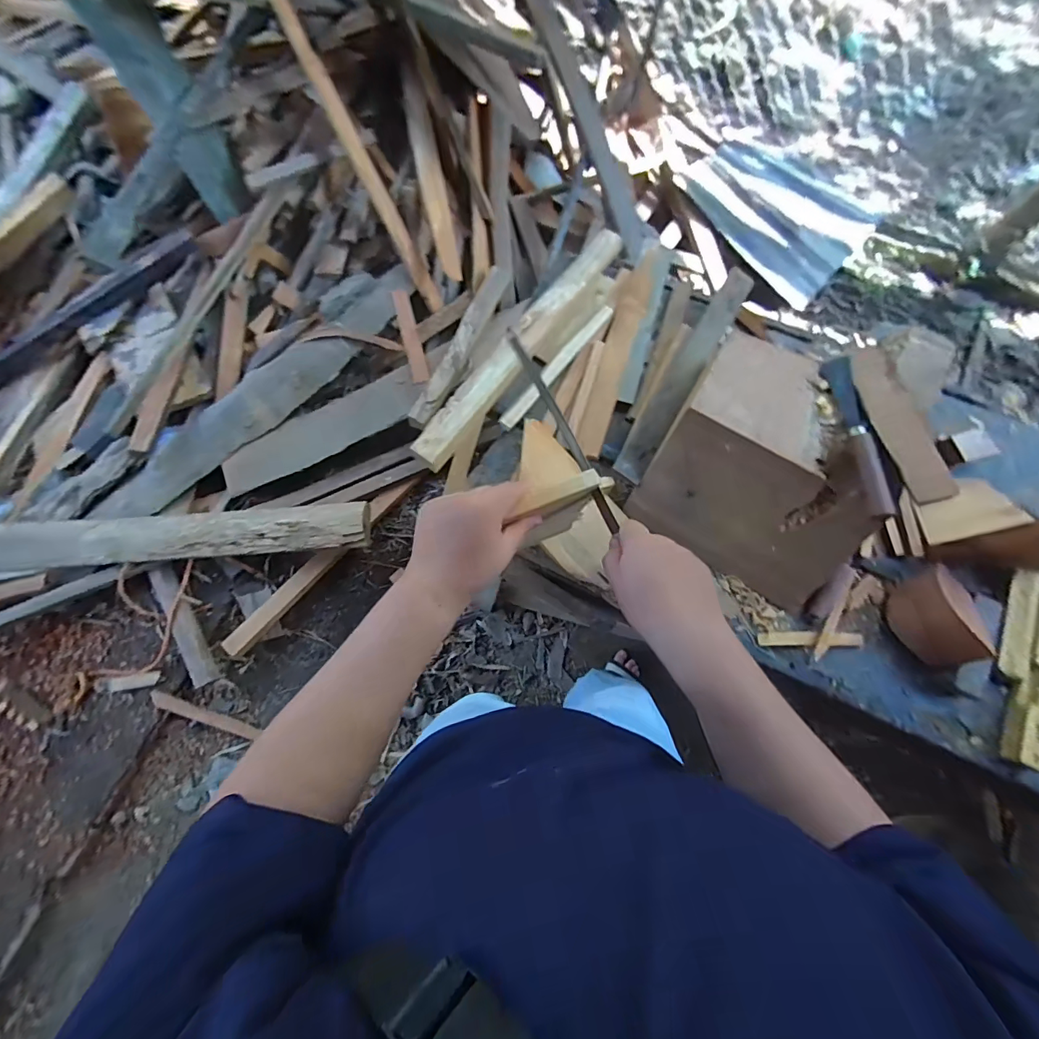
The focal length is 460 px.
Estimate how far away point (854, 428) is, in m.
0.640
